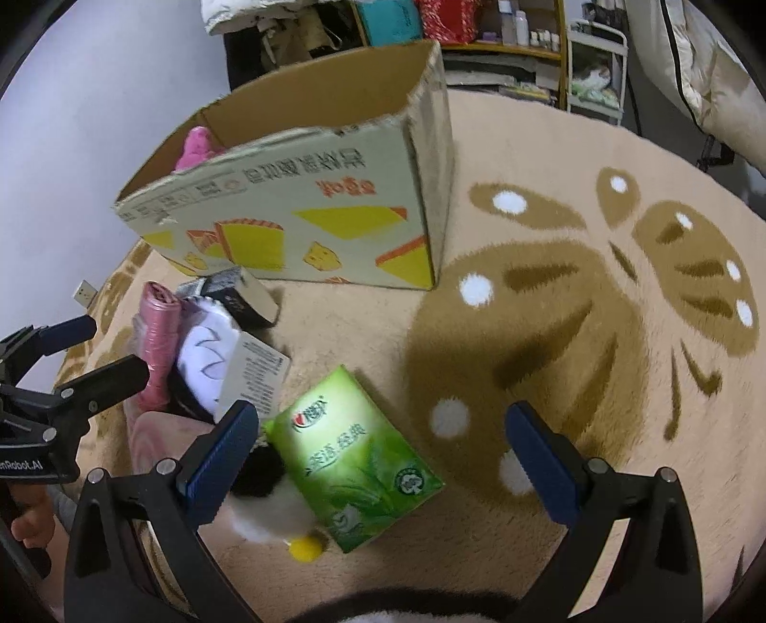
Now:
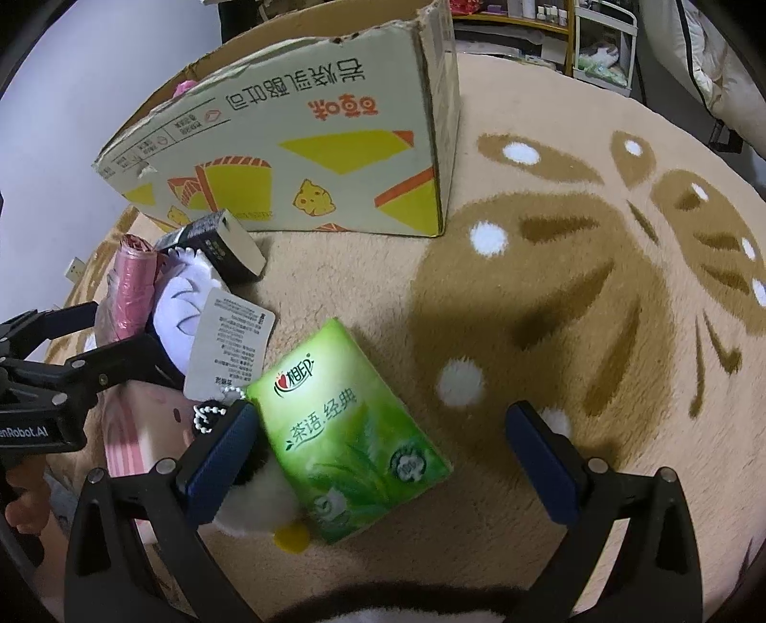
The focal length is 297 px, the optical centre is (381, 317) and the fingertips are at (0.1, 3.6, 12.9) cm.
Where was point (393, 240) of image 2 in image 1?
[392, 292]
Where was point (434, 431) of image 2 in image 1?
[427, 459]
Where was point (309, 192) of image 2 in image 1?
[318, 252]
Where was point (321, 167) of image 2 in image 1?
[327, 232]
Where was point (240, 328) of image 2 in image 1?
[262, 368]
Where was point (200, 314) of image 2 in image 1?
[224, 361]
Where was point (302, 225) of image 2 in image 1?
[311, 277]
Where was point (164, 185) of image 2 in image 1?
[183, 234]
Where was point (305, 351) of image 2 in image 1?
[317, 394]
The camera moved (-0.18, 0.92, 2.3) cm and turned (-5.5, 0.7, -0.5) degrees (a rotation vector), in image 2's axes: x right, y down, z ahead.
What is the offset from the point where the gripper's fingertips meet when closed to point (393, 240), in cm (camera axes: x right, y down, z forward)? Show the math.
In image 1: (392, 292)
Lens distortion: too large to triangulate
Depth by eye: about 15.6 cm
Right of the camera: about 0.6 cm
Down from the camera: about -4.2 cm
From the fingertips = (right, down, depth) - fingertips = (0.6, -4.2, 15.6) - (0.1, 3.6, 12.9) = (0.5, -7.8, 2.7) cm
Would closing now pinch that exact spot? no
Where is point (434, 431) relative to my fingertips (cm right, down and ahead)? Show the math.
In image 1: (427, 459)
Lens distortion: too large to triangulate
Depth by eye: about 11.5 cm
Right of the camera: about 2.2 cm
Down from the camera: about 4.7 cm
From the fingertips = (right, down, depth) - fingertips = (2.2, 4.7, 11.5) - (0.1, 3.6, 12.9) = (2.1, 1.1, -1.4) cm
Would closing now pinch that exact spot? maybe
